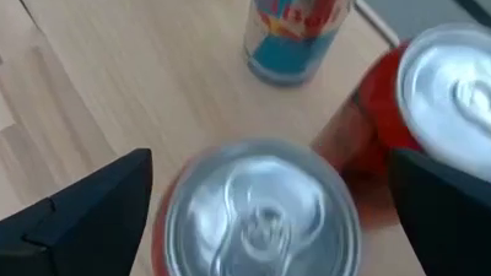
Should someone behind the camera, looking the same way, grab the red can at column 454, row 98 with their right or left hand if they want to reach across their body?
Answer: left
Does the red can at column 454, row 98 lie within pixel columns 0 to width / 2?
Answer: no
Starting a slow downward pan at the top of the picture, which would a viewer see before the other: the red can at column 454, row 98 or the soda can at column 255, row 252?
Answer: the red can
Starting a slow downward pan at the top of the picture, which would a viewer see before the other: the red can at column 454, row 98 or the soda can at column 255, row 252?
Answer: the red can
